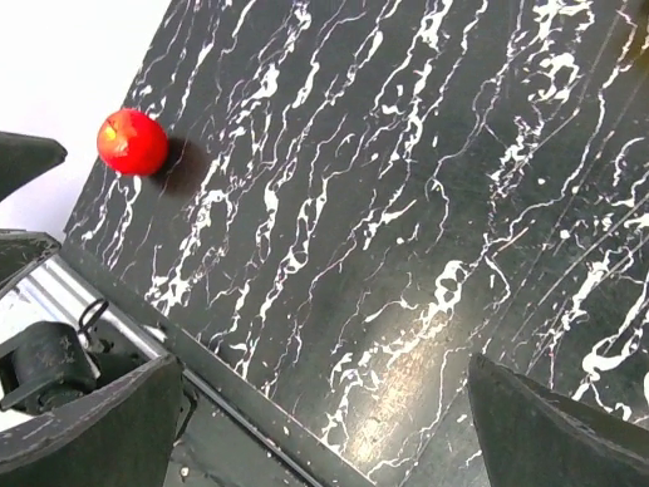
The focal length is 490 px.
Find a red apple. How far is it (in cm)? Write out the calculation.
Pixel: (131, 141)
Edge pixels: (116, 168), (149, 118)
Span in pixels = √((149 − 116)² + (168 − 118)²) = 60 px
True span ≈ 7.1 cm
Distance from the camera = focal length × true span / span in pixels = 490 × 7.1 / 60 = 58.0 cm
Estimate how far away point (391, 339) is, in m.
0.437
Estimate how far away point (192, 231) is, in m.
0.573
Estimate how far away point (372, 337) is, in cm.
44.6
